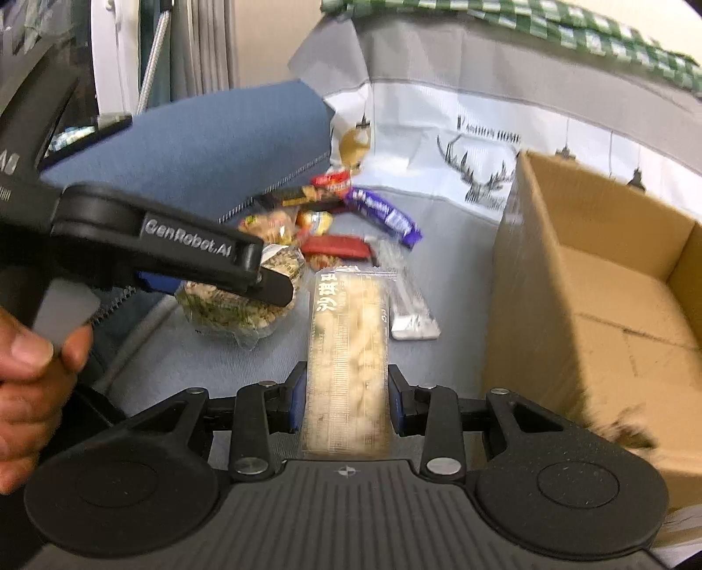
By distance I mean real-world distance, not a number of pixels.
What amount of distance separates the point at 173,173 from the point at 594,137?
0.669m

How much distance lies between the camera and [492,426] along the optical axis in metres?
0.078

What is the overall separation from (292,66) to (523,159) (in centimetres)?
52.7

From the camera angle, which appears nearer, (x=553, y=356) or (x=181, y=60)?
(x=553, y=356)

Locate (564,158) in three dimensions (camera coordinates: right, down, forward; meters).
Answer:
(0.396, -0.250, 0.467)

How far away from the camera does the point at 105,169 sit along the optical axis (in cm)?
20.6

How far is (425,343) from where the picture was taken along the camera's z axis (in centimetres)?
26.6

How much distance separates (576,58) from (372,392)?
2.254 feet

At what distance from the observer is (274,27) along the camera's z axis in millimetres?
703

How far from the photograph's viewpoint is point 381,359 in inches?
5.43

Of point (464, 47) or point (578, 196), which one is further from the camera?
point (464, 47)

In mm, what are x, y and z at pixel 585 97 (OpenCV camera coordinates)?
(443, -370, 406)

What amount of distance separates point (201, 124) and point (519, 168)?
1.111 ft

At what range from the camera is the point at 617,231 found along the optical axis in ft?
0.967

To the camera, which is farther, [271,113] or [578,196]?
[271,113]

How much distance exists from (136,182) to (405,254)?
28.6 cm

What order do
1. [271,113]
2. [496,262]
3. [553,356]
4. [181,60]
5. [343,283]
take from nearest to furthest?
[553,356] → [343,283] → [496,262] → [271,113] → [181,60]

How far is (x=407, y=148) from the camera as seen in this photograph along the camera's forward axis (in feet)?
1.875

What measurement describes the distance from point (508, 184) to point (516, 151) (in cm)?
7.2

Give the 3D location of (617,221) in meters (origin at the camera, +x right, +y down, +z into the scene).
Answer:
(0.325, -0.088, 0.288)

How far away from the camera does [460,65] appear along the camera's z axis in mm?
480

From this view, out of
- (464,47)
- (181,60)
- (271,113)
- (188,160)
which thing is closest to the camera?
(188,160)

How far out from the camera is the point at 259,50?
76.4cm
